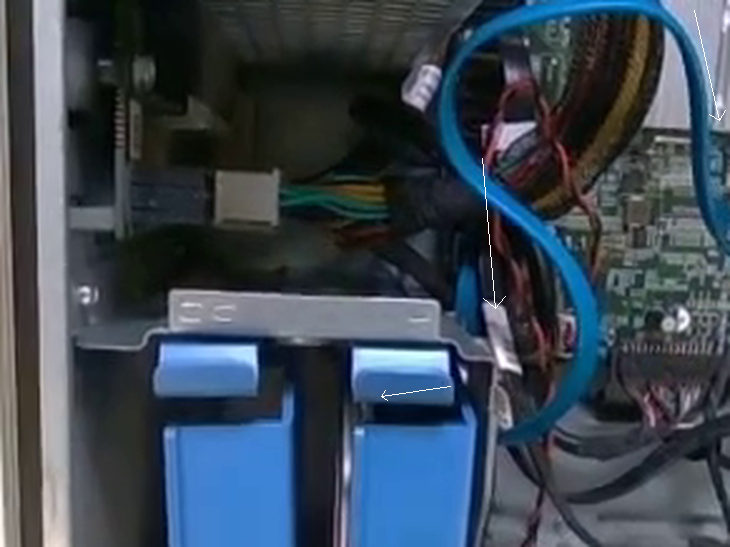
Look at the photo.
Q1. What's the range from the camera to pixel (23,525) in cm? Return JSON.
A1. {"answer_cm": 31.2}

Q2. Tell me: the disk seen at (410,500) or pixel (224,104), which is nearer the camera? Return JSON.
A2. {"answer": "disk seen at (410,500)"}

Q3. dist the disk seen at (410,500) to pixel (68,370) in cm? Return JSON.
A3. {"answer_cm": 6.0}

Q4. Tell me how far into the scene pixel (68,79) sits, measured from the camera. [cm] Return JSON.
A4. {"answer_cm": 14.8}

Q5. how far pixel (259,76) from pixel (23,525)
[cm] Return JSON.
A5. {"answer_cm": 16.0}

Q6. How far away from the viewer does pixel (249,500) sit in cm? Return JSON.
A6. {"answer_cm": 16.4}

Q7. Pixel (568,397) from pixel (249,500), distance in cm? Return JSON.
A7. {"answer_cm": 7.5}

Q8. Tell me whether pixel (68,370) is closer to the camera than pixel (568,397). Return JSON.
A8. {"answer": true}

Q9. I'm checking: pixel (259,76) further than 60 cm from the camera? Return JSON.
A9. {"answer": false}

